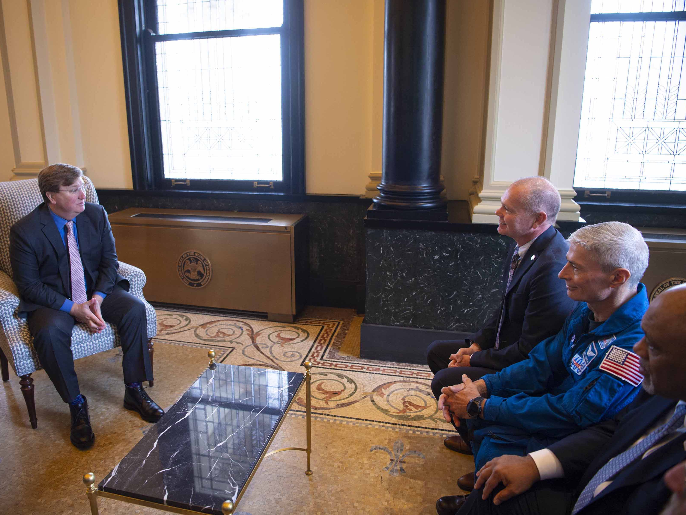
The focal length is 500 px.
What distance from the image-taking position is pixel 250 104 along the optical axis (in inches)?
158

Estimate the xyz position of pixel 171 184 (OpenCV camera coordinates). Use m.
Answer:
(-1.49, -0.63, 4.36)

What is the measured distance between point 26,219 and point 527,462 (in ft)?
8.07

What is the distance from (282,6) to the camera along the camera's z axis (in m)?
3.79

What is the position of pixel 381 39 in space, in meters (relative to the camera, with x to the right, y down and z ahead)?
(0.27, -1.53, 3.51)

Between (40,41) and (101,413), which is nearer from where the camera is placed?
(101,413)

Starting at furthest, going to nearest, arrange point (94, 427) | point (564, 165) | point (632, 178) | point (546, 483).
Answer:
point (632, 178) → point (564, 165) → point (94, 427) → point (546, 483)

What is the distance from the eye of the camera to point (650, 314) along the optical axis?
110 cm

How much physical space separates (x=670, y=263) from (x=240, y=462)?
9.12ft

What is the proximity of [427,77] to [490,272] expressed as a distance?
1195 millimetres

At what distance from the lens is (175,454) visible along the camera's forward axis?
5.53 feet

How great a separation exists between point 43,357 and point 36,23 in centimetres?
319

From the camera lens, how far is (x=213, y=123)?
4126 mm

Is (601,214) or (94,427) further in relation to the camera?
(601,214)

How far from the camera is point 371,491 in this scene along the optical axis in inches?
80.2

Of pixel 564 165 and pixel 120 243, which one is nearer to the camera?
pixel 564 165

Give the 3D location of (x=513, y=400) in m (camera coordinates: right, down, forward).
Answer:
(0.55, 0.46, 1.62)

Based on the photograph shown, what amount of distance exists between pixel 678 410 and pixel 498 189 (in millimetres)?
2014

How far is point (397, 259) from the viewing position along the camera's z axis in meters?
3.04

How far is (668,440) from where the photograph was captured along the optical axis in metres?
1.06

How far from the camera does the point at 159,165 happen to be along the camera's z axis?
14.3ft

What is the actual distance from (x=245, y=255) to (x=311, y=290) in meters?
0.71

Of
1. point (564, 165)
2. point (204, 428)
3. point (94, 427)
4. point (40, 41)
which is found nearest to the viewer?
point (204, 428)
